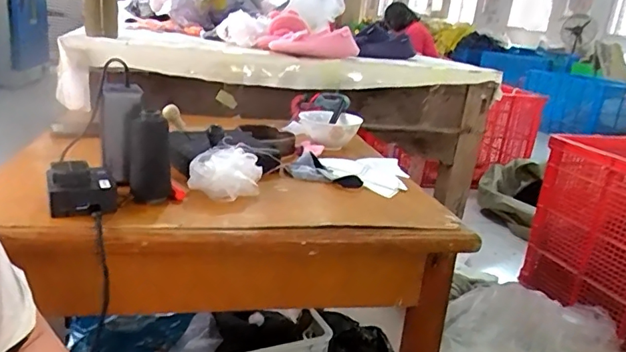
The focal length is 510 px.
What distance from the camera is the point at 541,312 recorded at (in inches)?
51.07

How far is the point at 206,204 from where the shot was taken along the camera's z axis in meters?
0.66

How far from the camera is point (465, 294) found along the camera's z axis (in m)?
1.41

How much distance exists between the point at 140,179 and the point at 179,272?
0.13 metres

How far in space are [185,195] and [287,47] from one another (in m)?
0.66

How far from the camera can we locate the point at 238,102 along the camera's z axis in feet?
4.04

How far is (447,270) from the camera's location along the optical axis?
664 millimetres

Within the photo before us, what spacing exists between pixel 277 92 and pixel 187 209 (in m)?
0.60

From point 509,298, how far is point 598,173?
17.68 inches

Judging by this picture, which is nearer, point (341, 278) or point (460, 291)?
point (341, 278)

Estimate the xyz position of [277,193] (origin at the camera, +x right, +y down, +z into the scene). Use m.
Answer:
(-0.050, 0.025, 0.717)

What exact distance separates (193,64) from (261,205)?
0.55m

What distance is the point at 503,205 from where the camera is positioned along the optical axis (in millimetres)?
2192

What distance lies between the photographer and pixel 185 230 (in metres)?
0.57

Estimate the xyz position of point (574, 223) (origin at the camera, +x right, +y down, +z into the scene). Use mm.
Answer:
(810, 148, 1563)

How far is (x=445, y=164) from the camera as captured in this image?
4.641ft

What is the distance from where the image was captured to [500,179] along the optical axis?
2402 mm

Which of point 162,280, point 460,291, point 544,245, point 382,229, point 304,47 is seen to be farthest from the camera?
point 544,245

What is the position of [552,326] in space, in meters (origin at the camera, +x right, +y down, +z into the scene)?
(0.606, 0.379, 1.277)

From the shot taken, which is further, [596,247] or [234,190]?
[596,247]

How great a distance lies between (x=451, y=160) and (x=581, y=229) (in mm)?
488

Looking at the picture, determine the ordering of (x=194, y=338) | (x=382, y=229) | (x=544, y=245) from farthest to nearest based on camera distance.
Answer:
(x=544, y=245) → (x=194, y=338) → (x=382, y=229)

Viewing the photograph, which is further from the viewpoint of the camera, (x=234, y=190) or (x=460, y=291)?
(x=460, y=291)
